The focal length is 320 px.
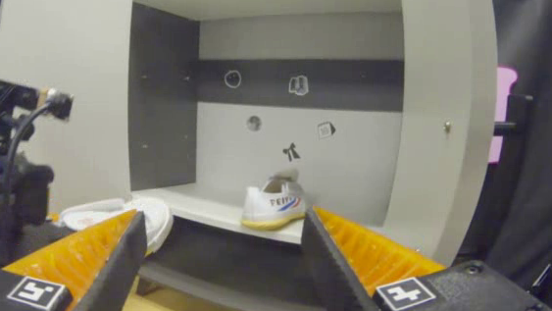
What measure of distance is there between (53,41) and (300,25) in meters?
0.511

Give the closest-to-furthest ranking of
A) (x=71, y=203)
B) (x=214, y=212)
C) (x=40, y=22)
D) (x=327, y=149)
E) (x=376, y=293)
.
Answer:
(x=376, y=293) < (x=40, y=22) < (x=71, y=203) < (x=214, y=212) < (x=327, y=149)

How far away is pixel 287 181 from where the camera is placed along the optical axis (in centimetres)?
58.6

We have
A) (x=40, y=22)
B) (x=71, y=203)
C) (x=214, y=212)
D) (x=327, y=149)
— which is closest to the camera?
(x=40, y=22)

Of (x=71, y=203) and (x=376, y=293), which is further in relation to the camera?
(x=71, y=203)

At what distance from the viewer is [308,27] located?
2.106ft

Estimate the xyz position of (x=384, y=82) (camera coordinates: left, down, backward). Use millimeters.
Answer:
(-232, -160, -617)

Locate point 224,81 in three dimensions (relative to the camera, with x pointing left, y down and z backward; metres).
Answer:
(0.125, -0.202, -0.739)

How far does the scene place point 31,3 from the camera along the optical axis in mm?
291

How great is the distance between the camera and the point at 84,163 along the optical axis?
462mm

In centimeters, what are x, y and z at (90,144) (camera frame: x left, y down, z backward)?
(30.9, -0.9, -46.6)

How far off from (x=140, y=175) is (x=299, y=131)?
361mm

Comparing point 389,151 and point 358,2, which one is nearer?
point 358,2

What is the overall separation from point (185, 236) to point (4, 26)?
2.261 ft

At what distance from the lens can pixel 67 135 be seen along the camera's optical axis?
416mm

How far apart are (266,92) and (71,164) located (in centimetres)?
45.5

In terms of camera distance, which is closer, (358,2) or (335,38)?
(358,2)

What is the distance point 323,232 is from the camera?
0.137 meters

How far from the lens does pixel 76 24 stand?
14.88 inches

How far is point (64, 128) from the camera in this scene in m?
0.409

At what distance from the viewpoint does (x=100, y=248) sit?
11.0cm

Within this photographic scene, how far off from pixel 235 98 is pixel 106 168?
1.188 ft

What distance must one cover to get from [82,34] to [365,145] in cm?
59.7
